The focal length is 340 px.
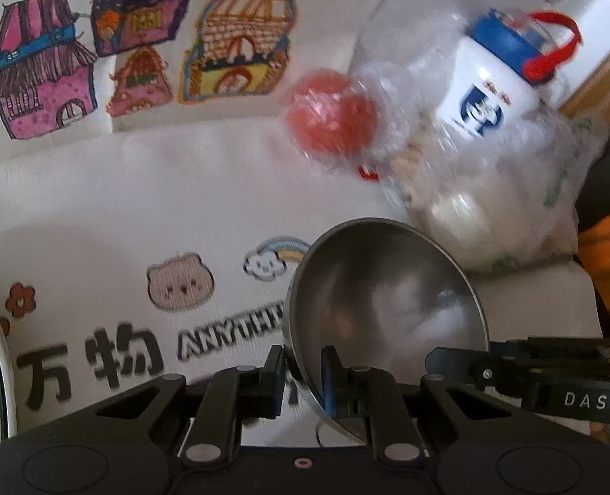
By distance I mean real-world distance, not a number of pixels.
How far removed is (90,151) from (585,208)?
0.83 meters

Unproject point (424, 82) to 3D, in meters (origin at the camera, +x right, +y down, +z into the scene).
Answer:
(0.103, -0.145, 0.257)

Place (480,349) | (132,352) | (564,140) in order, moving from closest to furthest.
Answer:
(132,352)
(480,349)
(564,140)

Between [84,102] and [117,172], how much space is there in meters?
0.06

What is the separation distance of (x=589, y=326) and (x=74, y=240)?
549 mm

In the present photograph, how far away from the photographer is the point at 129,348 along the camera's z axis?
0.507ft

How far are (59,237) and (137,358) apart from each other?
90mm

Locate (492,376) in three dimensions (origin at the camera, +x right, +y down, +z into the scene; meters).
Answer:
(0.098, 0.066, 0.147)

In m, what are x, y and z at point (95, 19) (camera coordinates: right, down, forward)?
(-0.121, -0.137, 0.136)

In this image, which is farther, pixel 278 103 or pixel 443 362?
pixel 278 103

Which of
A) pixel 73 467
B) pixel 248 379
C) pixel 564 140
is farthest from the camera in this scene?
pixel 564 140

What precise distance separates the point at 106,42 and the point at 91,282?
0.15 metres

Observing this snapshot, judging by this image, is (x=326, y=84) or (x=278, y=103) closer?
(x=326, y=84)

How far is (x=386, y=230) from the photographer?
0.19 meters

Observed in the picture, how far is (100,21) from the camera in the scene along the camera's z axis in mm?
139

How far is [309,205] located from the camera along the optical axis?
24.6 centimetres

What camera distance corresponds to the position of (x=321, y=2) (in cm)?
20.3

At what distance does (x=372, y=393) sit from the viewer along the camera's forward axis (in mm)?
86

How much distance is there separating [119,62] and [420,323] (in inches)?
9.99

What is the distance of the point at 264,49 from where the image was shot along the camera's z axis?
22.1cm

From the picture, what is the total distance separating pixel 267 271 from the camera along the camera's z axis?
0.21 meters

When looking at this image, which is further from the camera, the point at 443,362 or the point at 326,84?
the point at 326,84

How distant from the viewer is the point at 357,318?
0.596 feet
